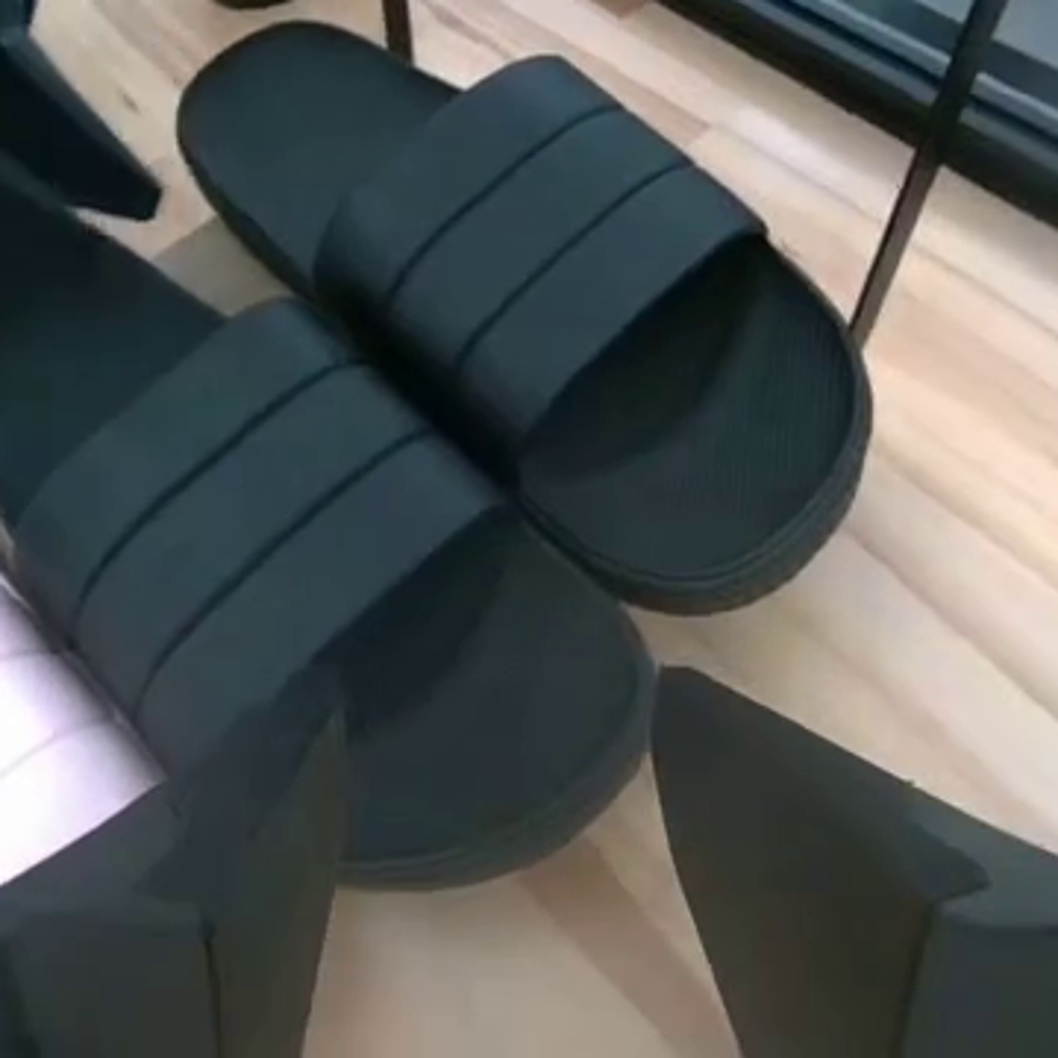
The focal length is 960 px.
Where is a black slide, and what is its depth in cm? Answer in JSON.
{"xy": [263, 533], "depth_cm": 20.1}
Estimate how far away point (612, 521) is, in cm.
22.4
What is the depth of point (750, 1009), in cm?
8.3
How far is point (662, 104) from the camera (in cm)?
38.7
